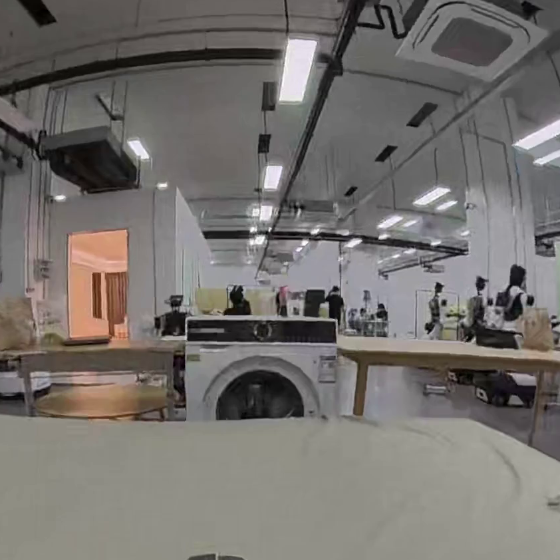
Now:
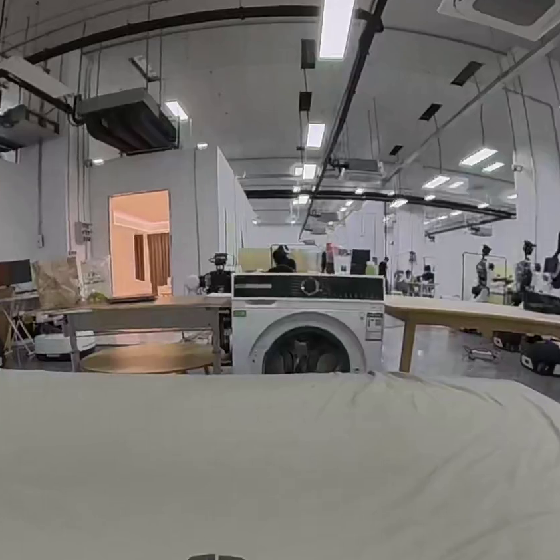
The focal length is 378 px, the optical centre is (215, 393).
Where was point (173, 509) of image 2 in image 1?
out of view
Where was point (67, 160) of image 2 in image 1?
[28, 196]
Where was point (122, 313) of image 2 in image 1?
[76, 355]
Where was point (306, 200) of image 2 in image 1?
[262, 241]
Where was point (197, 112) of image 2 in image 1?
[159, 151]
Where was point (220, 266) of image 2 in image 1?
[176, 307]
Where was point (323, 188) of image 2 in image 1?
[279, 229]
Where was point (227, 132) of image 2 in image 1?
[186, 173]
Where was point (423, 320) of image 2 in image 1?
[377, 360]
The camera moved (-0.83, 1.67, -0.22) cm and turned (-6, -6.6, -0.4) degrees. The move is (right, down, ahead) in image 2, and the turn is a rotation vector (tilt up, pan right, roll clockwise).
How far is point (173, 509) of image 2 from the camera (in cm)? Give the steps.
Match in image 1: out of view, so can't triangulate
Estimated depth ≈ 43.6 cm
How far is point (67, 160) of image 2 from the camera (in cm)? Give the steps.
Match in image 1: (28, 196)
Lens distortion: too large to triangulate
Estimated depth ≈ 524.2 cm
